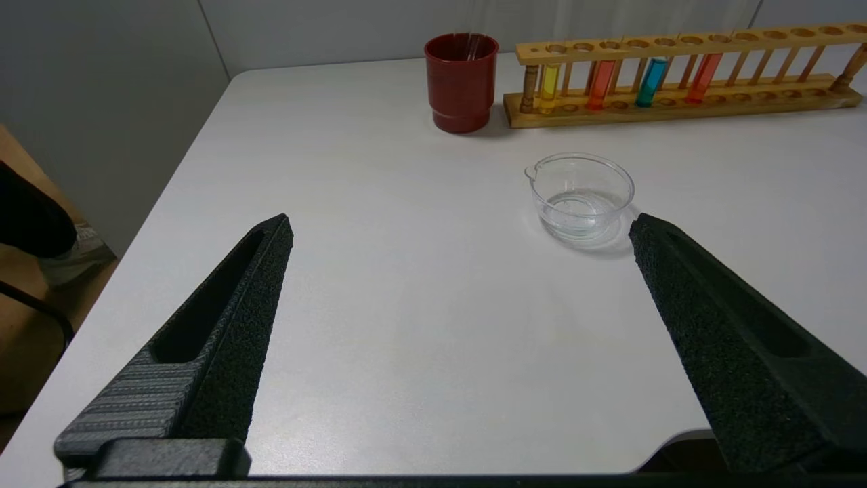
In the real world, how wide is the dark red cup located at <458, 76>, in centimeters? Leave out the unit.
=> 7.4
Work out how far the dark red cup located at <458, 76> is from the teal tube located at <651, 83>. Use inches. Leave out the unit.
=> 8.8
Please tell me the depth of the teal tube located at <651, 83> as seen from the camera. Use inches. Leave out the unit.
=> 19.4
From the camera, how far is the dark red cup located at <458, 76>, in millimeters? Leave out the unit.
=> 462
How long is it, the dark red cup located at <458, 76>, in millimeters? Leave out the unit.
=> 116
